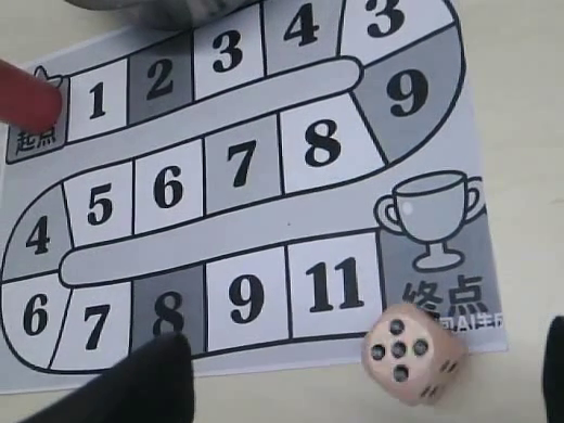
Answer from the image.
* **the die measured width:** 3.5 centimetres
